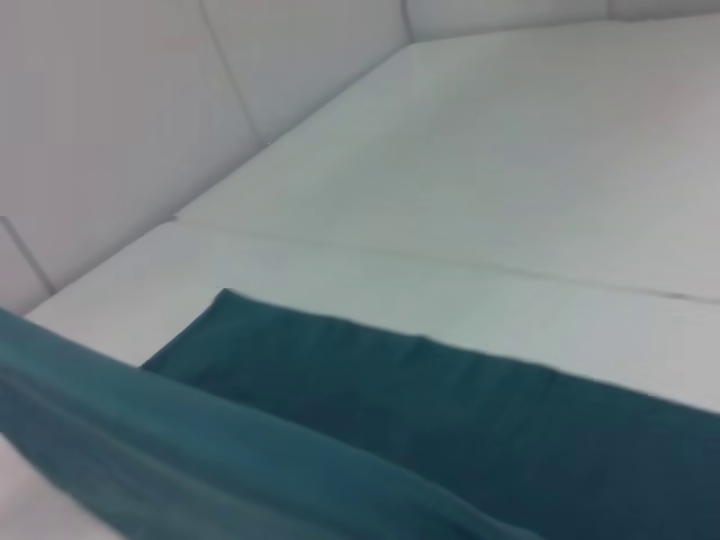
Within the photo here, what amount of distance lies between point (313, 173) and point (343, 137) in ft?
0.35

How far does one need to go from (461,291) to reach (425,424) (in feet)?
0.50

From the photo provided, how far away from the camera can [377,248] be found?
2.314ft

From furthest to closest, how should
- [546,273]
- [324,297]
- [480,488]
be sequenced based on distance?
[324,297]
[546,273]
[480,488]

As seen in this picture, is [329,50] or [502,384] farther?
[329,50]

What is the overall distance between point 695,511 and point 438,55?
3.102 ft

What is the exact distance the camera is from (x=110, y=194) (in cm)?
94.4

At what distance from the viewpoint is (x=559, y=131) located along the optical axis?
2.555ft

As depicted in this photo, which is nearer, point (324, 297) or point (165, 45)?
point (324, 297)

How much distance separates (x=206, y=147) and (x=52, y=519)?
0.63 m

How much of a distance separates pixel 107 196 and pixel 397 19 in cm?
62.8

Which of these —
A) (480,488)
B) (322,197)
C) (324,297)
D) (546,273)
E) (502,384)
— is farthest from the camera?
(322,197)

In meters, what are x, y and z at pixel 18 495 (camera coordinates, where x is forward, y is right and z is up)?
(0.573, -0.290, -0.186)

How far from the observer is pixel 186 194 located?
1022 millimetres

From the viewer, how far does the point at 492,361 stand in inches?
19.88

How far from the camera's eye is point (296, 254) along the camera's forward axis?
75.5cm

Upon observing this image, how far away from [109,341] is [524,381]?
1.533 ft

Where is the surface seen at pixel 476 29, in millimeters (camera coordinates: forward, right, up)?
(1174, 187, 416)

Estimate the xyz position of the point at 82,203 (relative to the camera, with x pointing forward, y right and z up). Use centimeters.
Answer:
(91.9, -38.0, 9.3)

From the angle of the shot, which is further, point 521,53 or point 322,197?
point 521,53

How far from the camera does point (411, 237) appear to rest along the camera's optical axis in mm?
698

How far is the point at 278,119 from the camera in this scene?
111.5cm

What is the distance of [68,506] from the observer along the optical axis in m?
0.54
